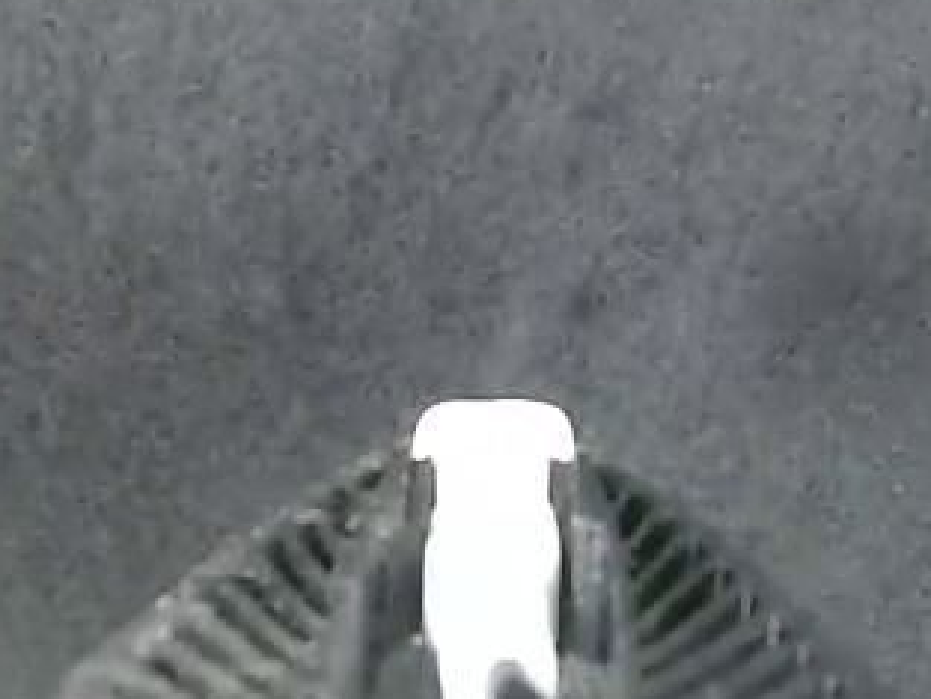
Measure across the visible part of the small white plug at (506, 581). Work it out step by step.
True span ≈ 1.2 cm
Opposite edges: (423, 581), (560, 581)
Span in the image = 560 − 423 = 137 px
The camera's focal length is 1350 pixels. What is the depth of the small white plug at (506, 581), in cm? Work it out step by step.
Distance from the camera = focal length × true span / span in the image = 1350 × 1.2 / 137 = 11.8 cm
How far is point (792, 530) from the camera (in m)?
0.19
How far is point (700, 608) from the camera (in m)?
0.10
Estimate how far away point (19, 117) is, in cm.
18.4
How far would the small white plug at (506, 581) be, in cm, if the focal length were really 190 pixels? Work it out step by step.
Distance from the camera = focal length × true span / span in the image = 190 × 1.2 / 137 = 1.7 cm
